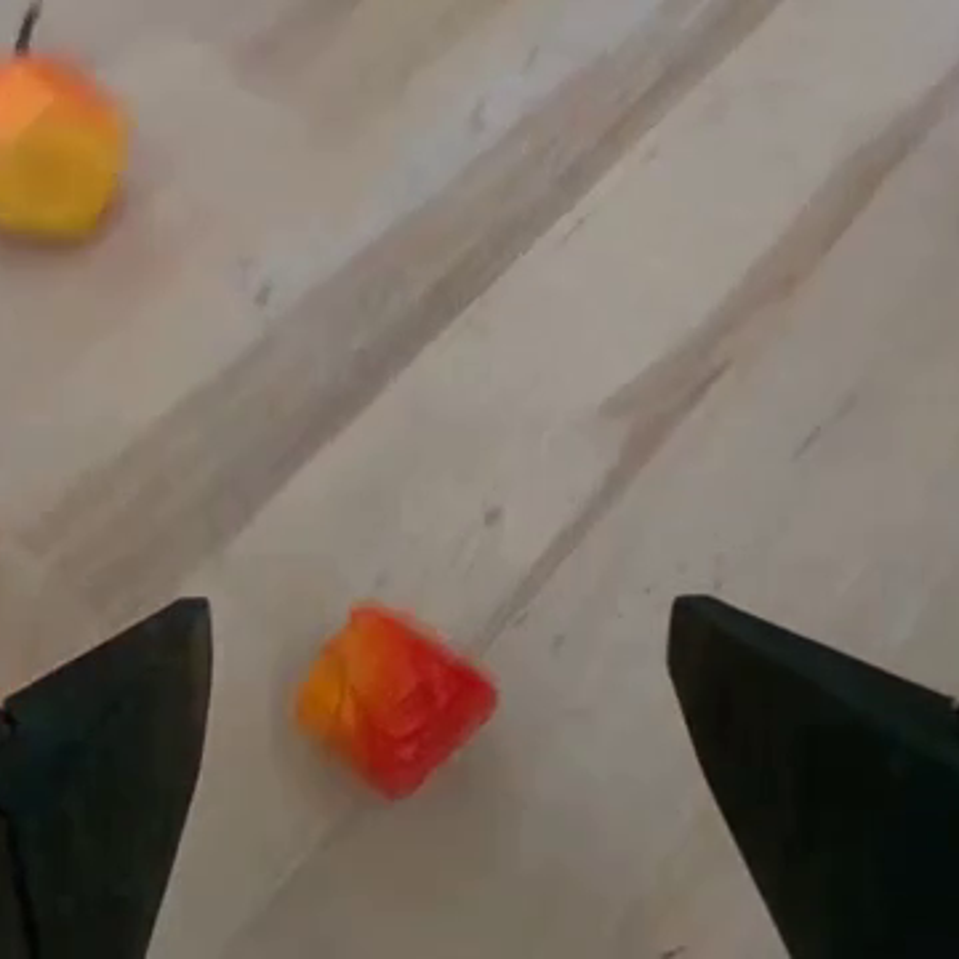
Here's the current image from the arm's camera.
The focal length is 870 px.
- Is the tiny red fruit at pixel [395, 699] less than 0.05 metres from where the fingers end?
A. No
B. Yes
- B. Yes
